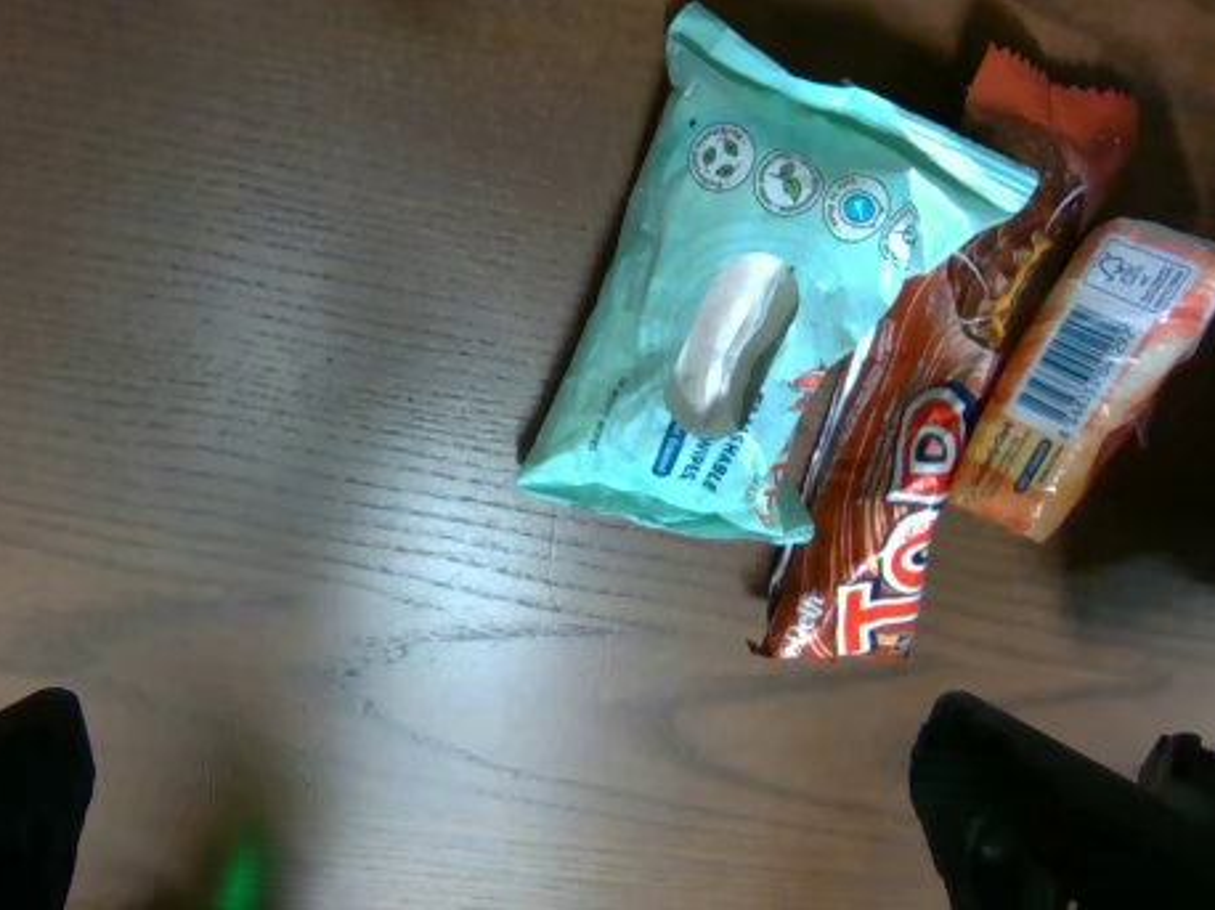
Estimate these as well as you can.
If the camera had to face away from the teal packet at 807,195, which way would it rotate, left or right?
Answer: Left
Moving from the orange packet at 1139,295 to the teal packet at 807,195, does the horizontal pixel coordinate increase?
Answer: No
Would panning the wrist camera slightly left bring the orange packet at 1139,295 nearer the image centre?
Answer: No
